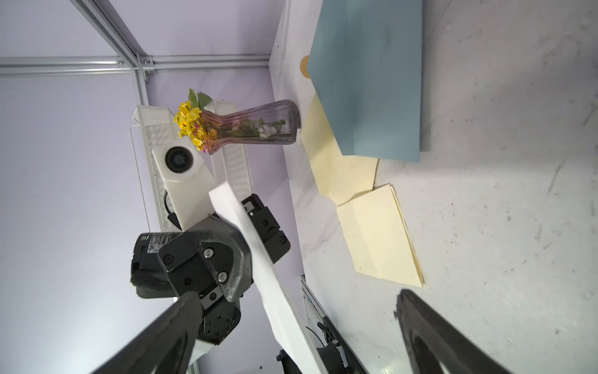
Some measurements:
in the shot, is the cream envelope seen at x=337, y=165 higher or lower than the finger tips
Higher
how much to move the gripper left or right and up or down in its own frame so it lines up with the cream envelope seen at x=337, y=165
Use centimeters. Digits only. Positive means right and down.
(6.8, 4.7)
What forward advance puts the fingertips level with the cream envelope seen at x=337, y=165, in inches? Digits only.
10.6
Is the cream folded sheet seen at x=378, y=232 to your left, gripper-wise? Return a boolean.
False
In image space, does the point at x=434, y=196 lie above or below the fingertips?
Above
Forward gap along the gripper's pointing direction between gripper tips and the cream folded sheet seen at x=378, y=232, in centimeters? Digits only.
15.4
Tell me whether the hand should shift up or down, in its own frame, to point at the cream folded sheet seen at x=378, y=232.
down
